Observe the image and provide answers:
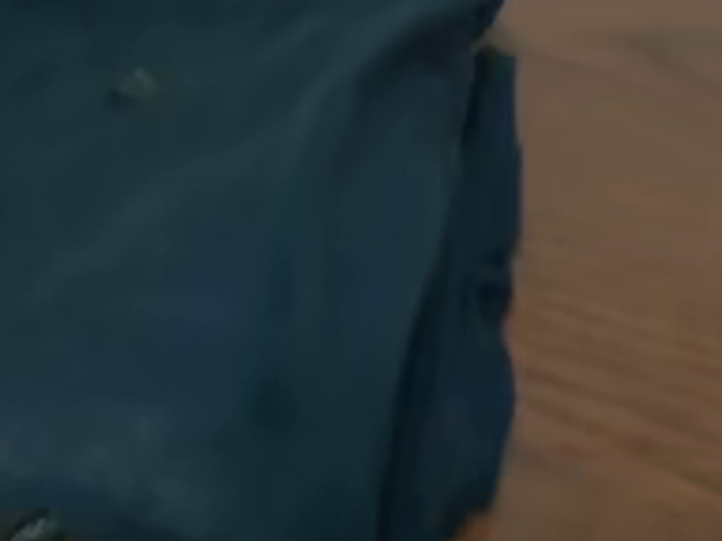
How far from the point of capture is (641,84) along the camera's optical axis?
48.9 centimetres

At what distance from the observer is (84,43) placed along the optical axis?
1.401 ft

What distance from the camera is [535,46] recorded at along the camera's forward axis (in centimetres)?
50.7

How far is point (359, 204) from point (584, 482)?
9.4 cm

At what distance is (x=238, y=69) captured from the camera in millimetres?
399

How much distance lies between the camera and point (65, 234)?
13.03 inches

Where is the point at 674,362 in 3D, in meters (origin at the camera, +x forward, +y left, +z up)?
(0.361, -0.094, -0.028)

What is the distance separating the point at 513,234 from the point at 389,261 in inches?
3.67

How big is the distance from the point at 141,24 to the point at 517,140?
13.5 cm

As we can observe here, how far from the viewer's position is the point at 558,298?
381 mm

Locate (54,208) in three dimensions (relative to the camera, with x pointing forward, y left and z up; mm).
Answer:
(341, 76, 17)

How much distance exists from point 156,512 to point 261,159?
0.10 m

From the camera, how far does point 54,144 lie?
37.0 centimetres

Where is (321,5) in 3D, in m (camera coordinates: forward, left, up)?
(0.425, 0.012, 0.091)

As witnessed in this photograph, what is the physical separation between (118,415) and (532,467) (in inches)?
4.13

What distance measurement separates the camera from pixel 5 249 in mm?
327

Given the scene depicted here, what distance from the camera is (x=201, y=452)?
28.5 cm
